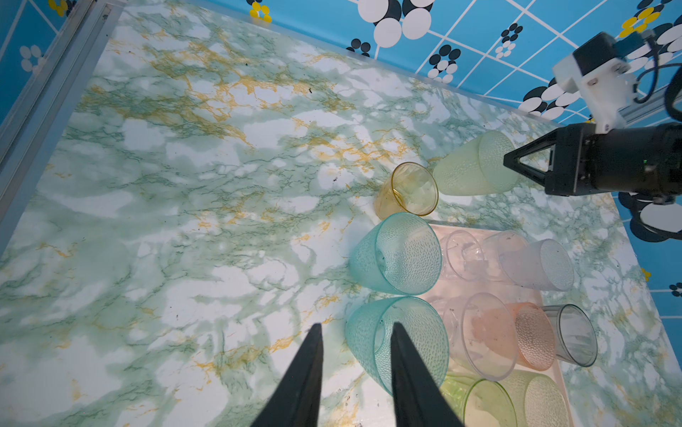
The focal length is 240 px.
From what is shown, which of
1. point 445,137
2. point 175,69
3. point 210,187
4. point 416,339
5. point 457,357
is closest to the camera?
point 416,339

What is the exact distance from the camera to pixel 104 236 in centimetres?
25.3

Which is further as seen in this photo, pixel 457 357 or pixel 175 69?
pixel 175 69

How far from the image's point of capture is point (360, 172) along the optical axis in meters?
0.393

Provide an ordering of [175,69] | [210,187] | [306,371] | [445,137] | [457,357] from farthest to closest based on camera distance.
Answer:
1. [445,137]
2. [175,69]
3. [210,187]
4. [457,357]
5. [306,371]

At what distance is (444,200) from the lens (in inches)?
17.20

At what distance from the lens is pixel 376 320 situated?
0.216 meters

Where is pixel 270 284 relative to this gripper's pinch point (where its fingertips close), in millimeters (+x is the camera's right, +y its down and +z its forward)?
(-105, 48, 199)

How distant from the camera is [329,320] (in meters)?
0.304

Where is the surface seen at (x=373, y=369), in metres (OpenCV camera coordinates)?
(0.015, 0.139, 0.206)

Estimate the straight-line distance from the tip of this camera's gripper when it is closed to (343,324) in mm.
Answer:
238

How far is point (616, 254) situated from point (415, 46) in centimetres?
65.7

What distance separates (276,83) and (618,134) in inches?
16.88

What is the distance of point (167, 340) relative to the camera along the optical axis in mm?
244

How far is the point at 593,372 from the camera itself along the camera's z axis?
0.425 meters

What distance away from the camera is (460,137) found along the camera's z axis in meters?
0.507

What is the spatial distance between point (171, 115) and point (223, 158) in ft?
0.281

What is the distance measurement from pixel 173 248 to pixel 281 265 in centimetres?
12.0

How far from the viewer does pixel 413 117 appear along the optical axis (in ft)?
1.567

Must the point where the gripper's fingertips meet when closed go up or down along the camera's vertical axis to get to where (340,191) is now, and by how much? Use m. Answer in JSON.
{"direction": "up", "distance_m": 0.061}

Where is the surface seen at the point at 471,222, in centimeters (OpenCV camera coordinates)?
(21.5, 4.3, 44.4)

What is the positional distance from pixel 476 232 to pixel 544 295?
179 mm

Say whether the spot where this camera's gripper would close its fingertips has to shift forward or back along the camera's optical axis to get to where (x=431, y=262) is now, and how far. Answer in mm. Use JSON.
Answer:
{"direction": "forward", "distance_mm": 159}

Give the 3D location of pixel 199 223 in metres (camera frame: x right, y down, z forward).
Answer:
(-0.190, 0.029, 0.288)

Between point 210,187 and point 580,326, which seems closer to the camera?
point 210,187

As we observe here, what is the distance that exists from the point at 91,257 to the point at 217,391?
0.182m
